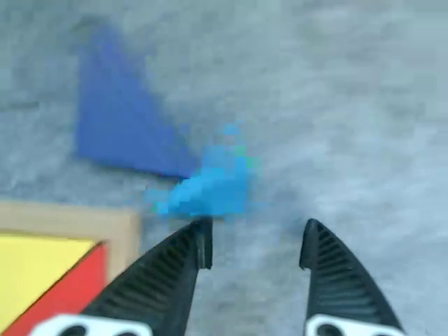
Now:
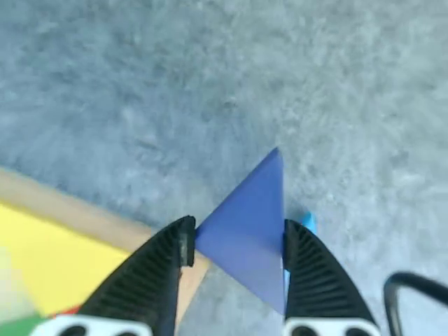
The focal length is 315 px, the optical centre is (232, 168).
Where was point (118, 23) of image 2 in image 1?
out of view
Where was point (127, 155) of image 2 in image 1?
[9, 127]
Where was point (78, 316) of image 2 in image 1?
on the gripper
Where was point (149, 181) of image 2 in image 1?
[42, 149]
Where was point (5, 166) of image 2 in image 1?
out of view
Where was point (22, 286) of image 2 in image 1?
out of view
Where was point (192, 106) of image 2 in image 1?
[50, 45]
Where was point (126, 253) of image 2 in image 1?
[40, 235]
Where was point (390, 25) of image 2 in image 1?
out of view
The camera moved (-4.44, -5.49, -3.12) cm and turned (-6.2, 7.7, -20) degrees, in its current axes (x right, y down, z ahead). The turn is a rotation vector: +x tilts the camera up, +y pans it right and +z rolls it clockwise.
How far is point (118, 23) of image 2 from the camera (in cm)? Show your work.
In image 1: out of view, so can't triangulate
Depth ≈ 12.6 cm
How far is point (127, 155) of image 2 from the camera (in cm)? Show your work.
In image 1: (9, 127)
Lens distortion: small
With the camera's turn undone = (9, 127) rotated by (6.2, -7.7, 20) degrees = (-31, -8)
Shift in y = -8 - 155 = -163 px
Pixels from centre = -8 - 168 = -176 px
Depth = (focal length * move down - pixels from centre * move ahead) / shift = (315 * (-5.49) - (-176) * (-3.12)) / (-163) = (-1729.35 - 549.12) / (-163) = -2278.47 / (-163) = 14.0 cm
